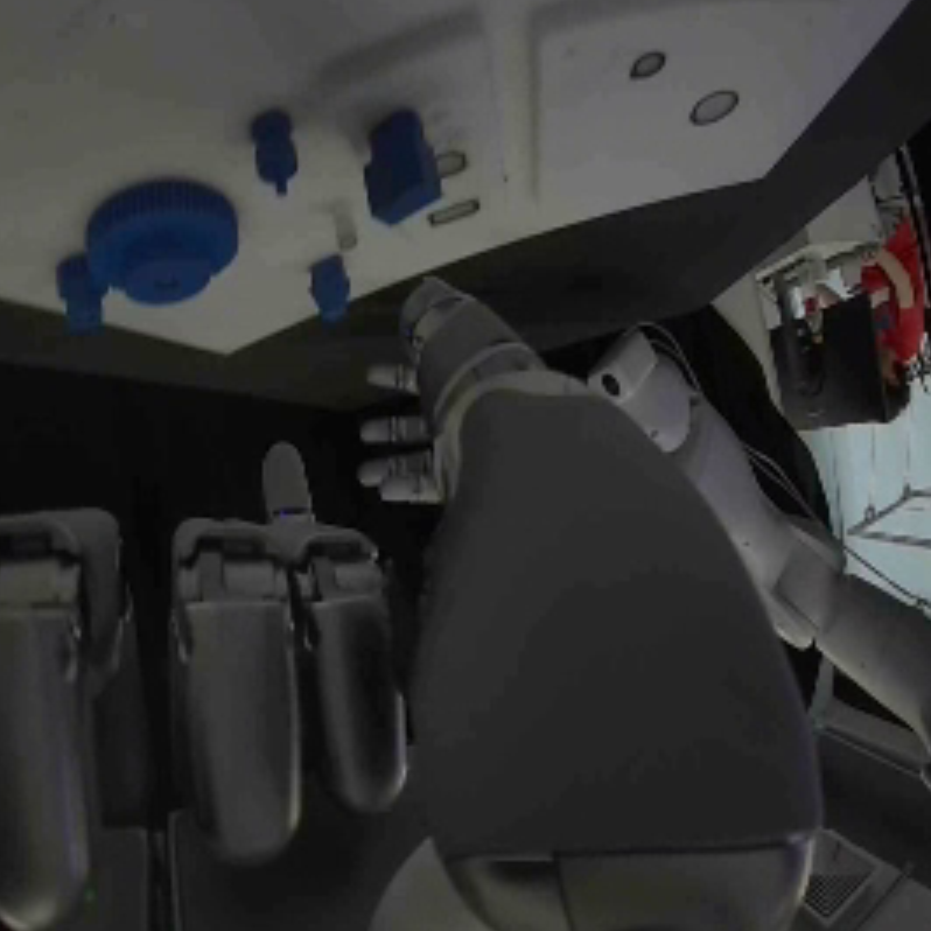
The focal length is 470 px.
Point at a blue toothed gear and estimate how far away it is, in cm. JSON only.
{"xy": [166, 239], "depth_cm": 15.1}
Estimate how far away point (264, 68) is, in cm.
11.2
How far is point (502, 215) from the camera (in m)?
0.232
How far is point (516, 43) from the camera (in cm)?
12.2
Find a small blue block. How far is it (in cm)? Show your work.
Location: (400, 180)
Opposite edges: (386, 121), (410, 216)
Apparent size = sqrt((410 - 386)**2 + (216 - 121)**2) = 98 px
True size ~ 2.8 cm
Distance = focal length * true size / apparent size = 470 * 2.8 / 98 = 13.4 cm
